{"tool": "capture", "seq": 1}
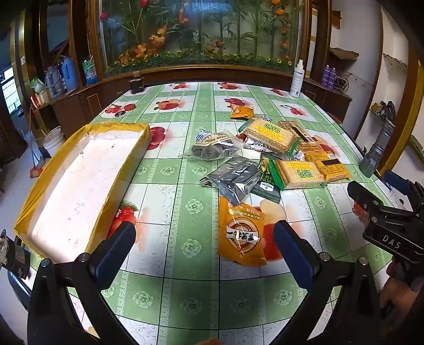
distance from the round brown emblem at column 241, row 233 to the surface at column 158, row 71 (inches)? 52.4
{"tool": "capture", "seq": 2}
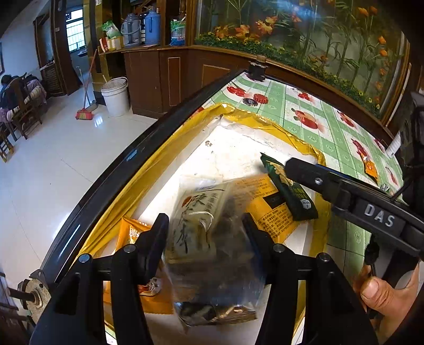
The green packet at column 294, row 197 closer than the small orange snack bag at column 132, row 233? No.
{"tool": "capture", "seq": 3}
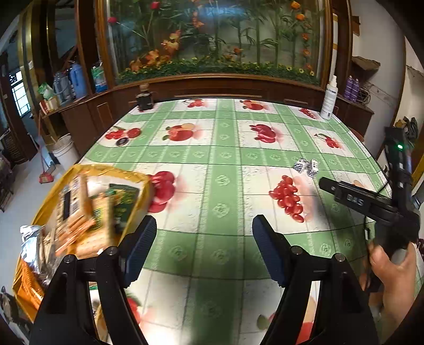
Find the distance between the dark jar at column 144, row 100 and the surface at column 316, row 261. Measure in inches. 23.4
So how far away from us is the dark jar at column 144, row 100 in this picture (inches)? 19.7
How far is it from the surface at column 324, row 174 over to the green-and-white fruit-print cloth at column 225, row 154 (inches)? 8.3
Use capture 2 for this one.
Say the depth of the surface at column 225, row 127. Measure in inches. 10.0
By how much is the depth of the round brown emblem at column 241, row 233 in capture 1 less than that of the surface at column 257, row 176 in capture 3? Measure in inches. 3.9
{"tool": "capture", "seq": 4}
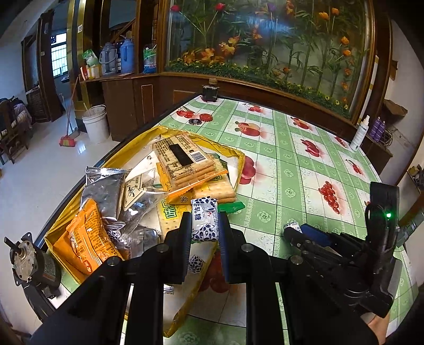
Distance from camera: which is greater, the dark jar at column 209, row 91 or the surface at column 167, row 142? dark jar at column 209, row 91
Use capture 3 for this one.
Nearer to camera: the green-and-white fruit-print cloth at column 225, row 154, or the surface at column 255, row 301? surface at column 255, row 301
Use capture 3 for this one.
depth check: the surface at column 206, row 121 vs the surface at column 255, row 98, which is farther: surface at column 255, row 98
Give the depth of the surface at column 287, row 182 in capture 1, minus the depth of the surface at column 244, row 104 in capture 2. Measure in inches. -4.9
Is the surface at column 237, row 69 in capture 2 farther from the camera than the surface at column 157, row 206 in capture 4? Yes.
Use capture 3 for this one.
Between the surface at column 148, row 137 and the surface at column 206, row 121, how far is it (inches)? 6.2
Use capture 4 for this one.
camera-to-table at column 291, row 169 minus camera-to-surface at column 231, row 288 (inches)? 6.7
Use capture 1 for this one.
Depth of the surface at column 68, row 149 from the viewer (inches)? 10.4
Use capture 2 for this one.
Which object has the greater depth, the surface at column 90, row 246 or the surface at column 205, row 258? surface at column 90, row 246
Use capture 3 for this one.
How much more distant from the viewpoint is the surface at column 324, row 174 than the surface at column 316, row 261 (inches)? 7.9
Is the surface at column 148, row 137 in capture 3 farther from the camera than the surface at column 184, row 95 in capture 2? No.
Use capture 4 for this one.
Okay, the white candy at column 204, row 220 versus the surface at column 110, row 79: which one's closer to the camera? white candy at column 204, row 220
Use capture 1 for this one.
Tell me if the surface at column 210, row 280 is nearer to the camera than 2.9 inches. No.
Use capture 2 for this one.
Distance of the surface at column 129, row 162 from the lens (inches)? 8.0
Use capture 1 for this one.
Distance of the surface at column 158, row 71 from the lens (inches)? 42.6
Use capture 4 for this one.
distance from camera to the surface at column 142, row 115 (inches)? 55.0
